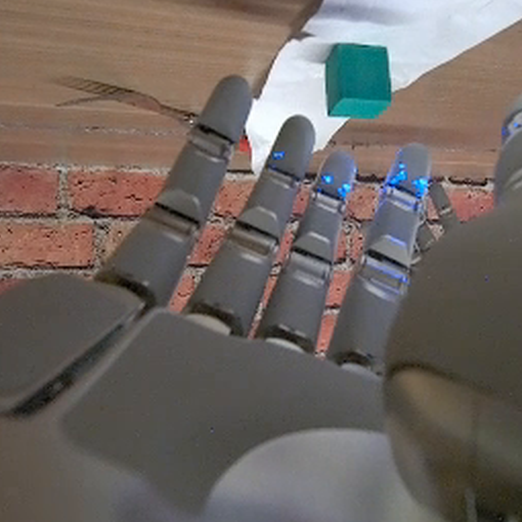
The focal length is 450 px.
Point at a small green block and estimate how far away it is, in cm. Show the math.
Pixel: (357, 76)
Opposite edges: (326, 80), (389, 80)
Apparent span = 389 − 326 = 63 px
Real span ≈ 3.1 cm
Depth = focal length × real span / apparent span = 450 × 3.1 / 63 = 22.1 cm
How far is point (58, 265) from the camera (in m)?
0.631
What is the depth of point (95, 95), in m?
0.296
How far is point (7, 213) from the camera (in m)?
0.610
